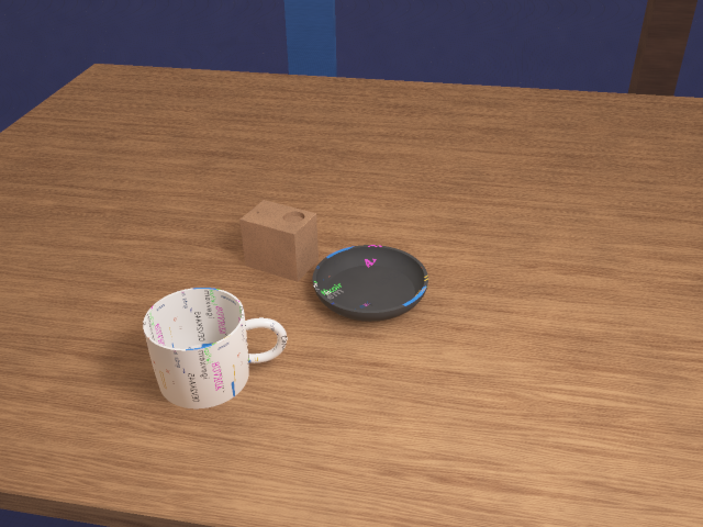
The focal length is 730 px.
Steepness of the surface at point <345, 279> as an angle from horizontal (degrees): 0 degrees
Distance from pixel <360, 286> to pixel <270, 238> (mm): 125 mm
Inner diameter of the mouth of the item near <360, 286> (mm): 130 mm
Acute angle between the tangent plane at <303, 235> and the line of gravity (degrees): 1 degree
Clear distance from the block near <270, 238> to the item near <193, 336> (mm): 140 mm
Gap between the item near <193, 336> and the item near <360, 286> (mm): 87 mm
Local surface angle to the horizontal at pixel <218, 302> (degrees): 90 degrees
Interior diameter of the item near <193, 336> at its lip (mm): 95 mm
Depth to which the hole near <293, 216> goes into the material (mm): 7 mm
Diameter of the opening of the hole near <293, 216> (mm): 27 mm
